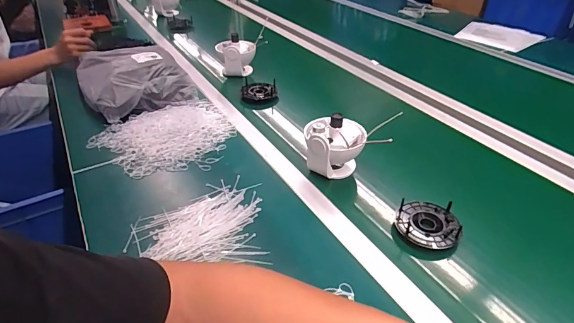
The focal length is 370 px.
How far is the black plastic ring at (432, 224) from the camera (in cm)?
60.4
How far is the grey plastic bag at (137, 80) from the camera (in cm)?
96.8
